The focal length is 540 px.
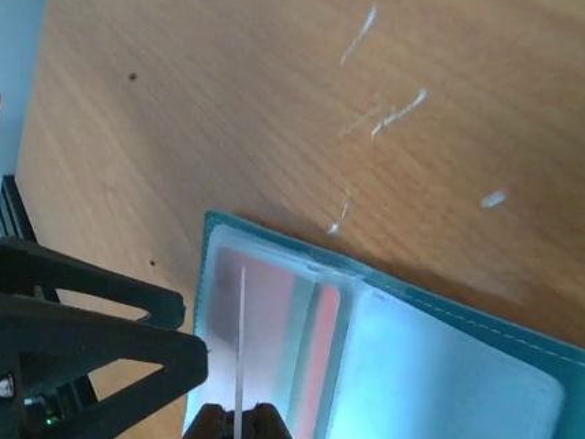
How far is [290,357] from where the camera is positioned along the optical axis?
174 millimetres

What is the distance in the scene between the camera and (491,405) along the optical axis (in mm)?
121

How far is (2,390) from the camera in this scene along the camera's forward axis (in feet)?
0.468

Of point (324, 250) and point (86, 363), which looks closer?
point (324, 250)

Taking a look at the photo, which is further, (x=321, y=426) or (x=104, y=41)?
(x=104, y=41)

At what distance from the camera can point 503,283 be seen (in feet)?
0.433

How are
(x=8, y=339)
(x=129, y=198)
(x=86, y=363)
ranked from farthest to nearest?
(x=129, y=198) → (x=86, y=363) → (x=8, y=339)

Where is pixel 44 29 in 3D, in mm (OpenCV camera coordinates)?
(-204, -157, 426)

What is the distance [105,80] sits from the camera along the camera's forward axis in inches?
12.68

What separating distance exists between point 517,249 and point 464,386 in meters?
0.034

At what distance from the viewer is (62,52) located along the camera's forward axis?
0.389 metres

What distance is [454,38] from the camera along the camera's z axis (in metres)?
0.143

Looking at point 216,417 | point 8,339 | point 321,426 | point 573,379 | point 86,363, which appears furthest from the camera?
point 86,363

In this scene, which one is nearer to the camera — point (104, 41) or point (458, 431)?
point (458, 431)

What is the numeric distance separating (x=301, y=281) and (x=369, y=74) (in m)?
0.066

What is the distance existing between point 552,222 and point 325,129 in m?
0.077

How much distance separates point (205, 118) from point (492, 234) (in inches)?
5.53

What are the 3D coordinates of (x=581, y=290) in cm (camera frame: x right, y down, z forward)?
(6.1, 1.5, 11.9)

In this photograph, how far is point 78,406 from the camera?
0.371 meters

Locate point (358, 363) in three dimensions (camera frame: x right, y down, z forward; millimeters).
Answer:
(18, 41, 152)

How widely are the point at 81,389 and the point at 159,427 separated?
0.133 m

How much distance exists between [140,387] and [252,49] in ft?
0.429

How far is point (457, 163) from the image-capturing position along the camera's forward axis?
5.58 inches
